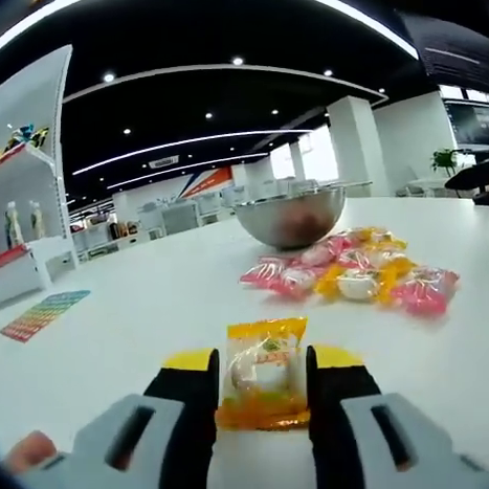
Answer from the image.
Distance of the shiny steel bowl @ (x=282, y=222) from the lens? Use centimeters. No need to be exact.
Around 31 cm.

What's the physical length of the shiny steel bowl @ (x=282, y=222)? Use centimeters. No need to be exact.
Around 15 cm.

